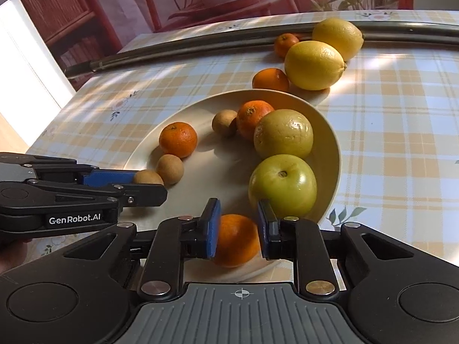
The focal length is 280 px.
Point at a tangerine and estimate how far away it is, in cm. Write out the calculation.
Pixel: (252, 111)
Edges: (240, 133), (262, 100)
Size in the image = sqrt((262 - 240)^2 + (133 - 100)^2) = 40 px
Physical size ≈ 3.6 cm
Depth = focal length * physical size / size in the image = 280 * 3.6 / 40 = 25.2 cm
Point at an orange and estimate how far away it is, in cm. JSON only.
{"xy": [237, 244], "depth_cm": 13.3}
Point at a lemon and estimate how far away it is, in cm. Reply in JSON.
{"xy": [314, 65], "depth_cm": 26.2}
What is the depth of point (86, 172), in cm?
21.1
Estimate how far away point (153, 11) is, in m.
0.673
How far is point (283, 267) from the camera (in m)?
0.161
